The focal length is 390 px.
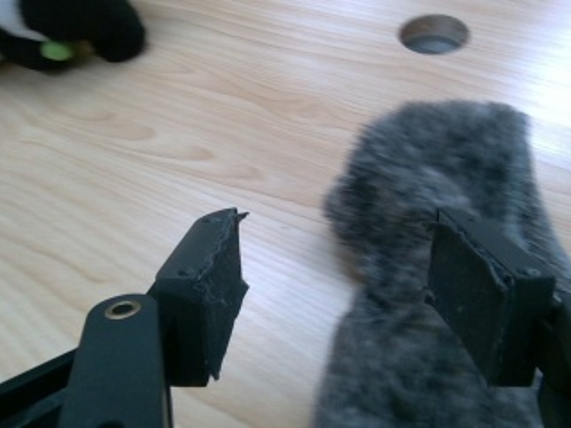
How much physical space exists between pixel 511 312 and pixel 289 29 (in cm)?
29.2

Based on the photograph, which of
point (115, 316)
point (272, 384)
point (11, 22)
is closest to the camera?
point (115, 316)

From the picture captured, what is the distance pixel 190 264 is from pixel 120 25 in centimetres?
29.2

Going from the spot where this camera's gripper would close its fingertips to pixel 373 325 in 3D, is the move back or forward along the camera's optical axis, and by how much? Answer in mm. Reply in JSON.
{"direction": "forward", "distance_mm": 48}

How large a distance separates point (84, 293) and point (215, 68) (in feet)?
0.595

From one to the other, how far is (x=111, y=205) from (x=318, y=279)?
5.25 inches

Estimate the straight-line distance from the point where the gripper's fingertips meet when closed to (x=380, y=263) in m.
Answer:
0.067

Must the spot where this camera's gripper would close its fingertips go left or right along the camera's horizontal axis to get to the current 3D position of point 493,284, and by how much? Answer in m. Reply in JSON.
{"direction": "right", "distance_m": 0.024}

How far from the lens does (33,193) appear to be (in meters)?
0.252

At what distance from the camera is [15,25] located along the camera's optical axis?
28.7 centimetres

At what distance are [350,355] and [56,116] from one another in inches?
10.62

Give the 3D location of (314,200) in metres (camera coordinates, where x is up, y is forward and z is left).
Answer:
(0.007, 0.212, -0.016)

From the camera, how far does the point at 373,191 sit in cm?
17.4

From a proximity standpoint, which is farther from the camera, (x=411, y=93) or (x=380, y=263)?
(x=411, y=93)

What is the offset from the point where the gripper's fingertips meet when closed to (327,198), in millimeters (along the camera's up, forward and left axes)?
(14, 89, -8)

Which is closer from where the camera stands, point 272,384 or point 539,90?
point 272,384

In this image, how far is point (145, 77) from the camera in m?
0.300

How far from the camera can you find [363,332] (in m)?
0.161

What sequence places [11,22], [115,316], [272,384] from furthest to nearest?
1. [11,22]
2. [272,384]
3. [115,316]

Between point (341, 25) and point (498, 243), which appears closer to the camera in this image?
point (498, 243)

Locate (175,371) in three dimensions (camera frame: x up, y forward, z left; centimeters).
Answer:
(-2.9, 7.3, 2.0)

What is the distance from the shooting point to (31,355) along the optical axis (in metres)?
0.191

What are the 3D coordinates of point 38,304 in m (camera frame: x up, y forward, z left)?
(-0.047, 0.206, 0.128)

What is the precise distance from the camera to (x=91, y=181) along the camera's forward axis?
0.818 feet

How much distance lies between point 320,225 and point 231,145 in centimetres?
8.4

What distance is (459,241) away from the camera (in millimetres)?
83

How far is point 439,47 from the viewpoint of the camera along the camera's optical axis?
0.270 m
